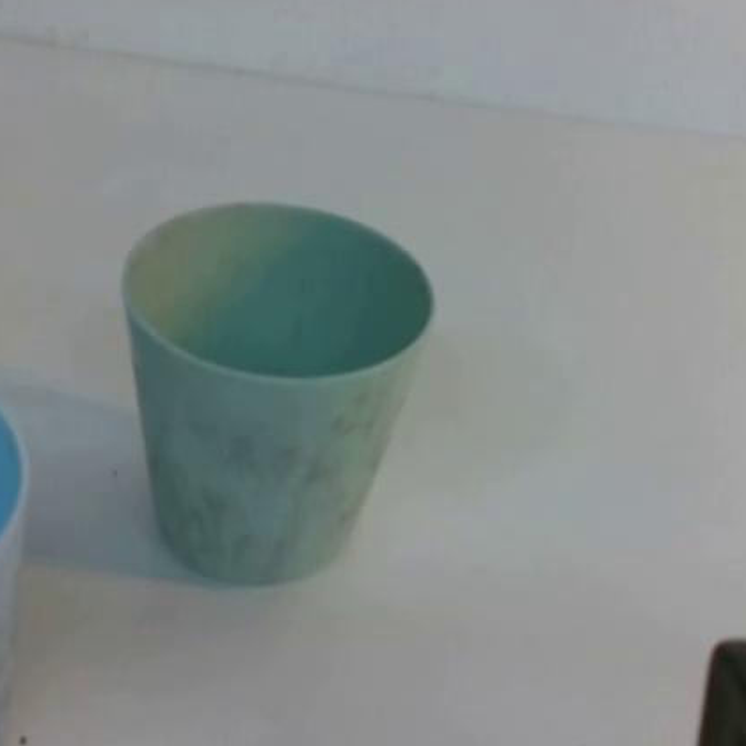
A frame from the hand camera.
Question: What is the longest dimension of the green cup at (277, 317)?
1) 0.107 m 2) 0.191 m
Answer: 1

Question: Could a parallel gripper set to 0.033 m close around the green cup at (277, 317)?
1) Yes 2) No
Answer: 2

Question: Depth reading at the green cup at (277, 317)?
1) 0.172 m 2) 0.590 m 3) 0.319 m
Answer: 3

